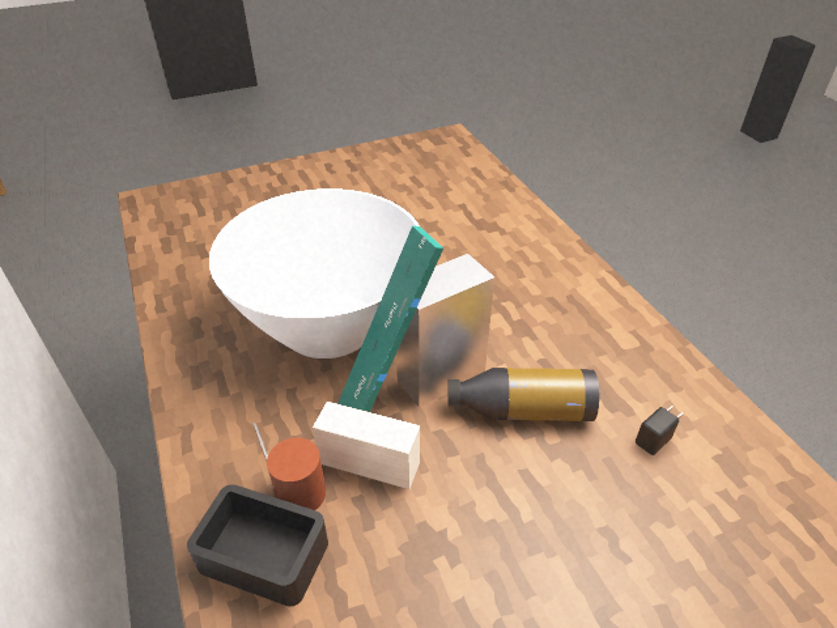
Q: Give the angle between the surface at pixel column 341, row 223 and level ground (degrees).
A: 65 degrees.
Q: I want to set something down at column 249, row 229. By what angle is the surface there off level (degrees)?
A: 70 degrees.
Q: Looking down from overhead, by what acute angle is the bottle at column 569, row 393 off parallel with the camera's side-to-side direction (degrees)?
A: 1 degree.
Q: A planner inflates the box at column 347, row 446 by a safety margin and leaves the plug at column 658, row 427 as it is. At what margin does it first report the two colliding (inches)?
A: 9.4 inches.
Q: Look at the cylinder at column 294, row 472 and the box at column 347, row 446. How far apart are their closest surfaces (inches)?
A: 0.5 inches.
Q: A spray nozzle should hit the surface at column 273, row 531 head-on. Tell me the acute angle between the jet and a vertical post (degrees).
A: 1 degree.
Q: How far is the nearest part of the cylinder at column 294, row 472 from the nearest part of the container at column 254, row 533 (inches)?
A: 0.3 inches.
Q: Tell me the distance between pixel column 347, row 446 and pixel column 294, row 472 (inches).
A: 2.5 inches.
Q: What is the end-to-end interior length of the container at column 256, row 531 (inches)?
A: 3.7 inches.
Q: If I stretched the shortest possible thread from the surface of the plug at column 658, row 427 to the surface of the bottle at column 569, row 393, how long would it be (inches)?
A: 1.8 inches.
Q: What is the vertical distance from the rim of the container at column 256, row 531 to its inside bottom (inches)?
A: 1.4 inches.
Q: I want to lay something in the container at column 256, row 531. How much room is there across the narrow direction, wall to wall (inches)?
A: 2.3 inches.
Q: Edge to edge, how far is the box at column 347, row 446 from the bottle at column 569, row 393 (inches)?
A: 2.6 inches.
